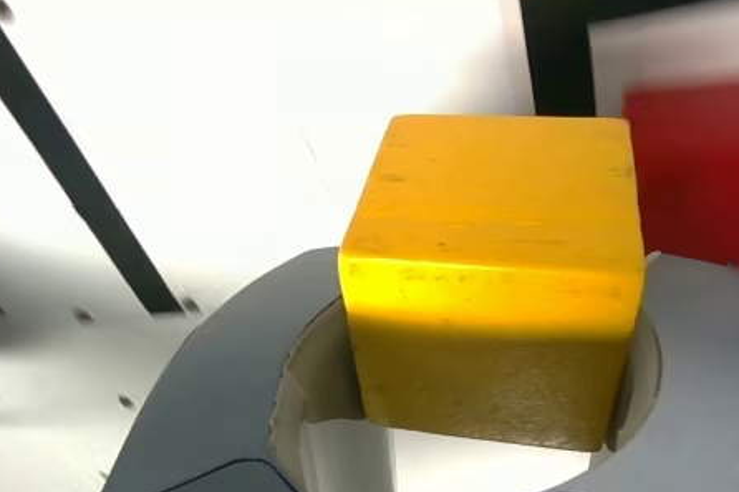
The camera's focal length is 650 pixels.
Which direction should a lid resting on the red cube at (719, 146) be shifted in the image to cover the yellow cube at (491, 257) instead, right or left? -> left
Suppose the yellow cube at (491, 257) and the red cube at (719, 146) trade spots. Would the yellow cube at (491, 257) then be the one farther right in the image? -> yes
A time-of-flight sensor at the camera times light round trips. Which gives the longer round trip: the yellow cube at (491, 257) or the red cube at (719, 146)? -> the red cube
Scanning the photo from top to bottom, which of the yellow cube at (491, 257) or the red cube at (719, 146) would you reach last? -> the yellow cube
